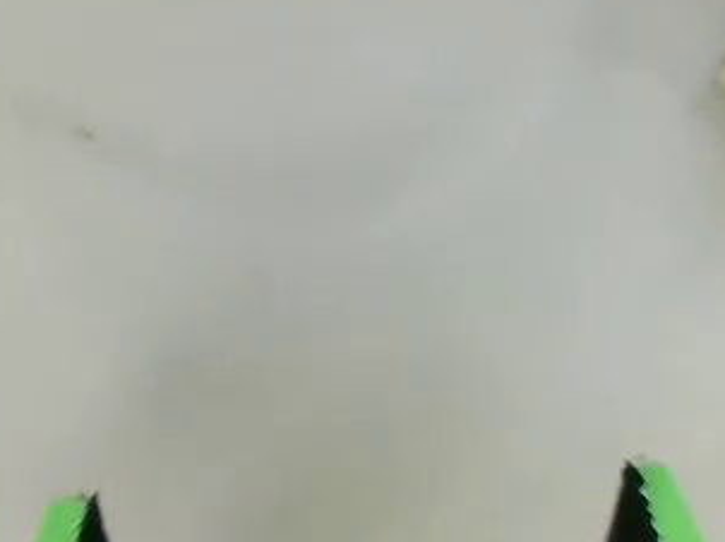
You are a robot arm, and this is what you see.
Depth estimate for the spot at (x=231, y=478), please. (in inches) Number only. 14
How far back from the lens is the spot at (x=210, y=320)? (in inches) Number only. 14
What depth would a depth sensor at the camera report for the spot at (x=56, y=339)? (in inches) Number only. 14
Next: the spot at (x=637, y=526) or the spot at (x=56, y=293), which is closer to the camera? spot at (x=637, y=526)
